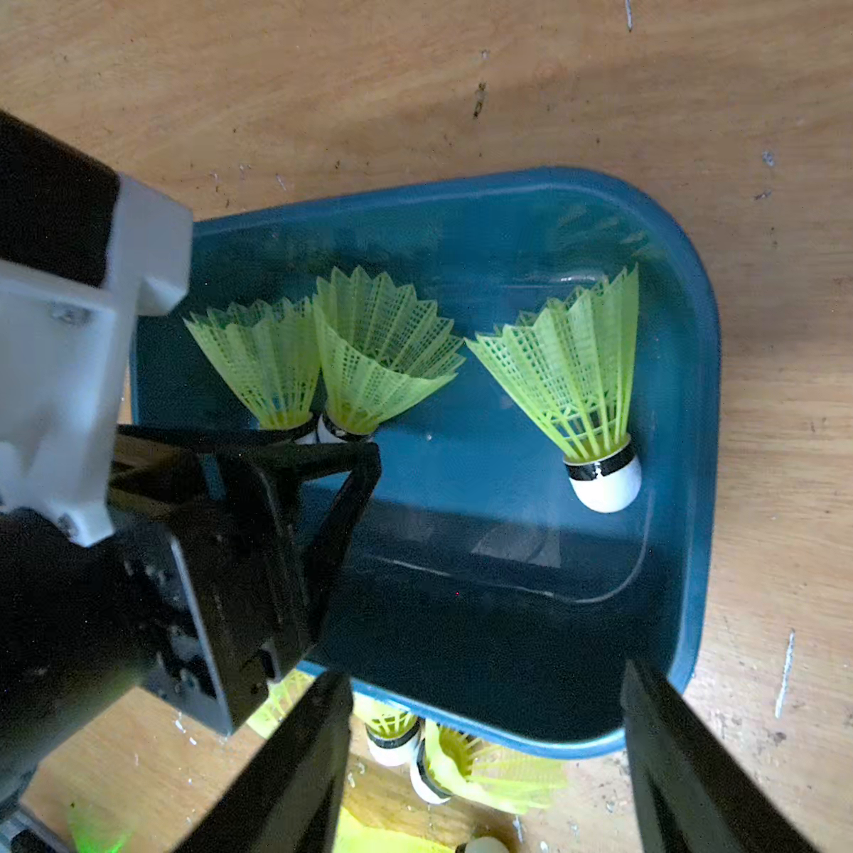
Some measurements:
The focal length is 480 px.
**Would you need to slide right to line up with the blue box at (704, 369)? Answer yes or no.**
yes

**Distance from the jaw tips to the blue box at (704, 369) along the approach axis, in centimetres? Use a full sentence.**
The along-axis distance from the fingertips to the blue box at (704, 369) works out to 5.1 cm.

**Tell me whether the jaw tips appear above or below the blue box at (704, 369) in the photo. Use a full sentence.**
The jaw tips appear below the blue box at (704, 369) in the photo.

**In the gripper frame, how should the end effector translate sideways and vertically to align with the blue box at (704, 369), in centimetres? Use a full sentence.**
In the end effector's frame, pointing the fingers straight at the blue box at (704, 369) calls for a shift of 5.8 cm to the right and 4.6 cm up.

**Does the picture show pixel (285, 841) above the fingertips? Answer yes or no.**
No.

